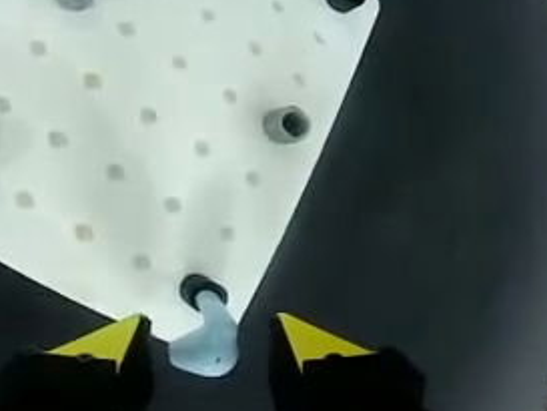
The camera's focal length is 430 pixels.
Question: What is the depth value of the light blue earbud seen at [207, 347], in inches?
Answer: 3.9

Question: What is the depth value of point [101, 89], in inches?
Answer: 4.5

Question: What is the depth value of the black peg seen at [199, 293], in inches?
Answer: 4.8

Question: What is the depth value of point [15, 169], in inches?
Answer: 4.0

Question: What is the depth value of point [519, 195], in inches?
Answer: 9.7

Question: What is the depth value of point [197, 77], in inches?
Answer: 5.0

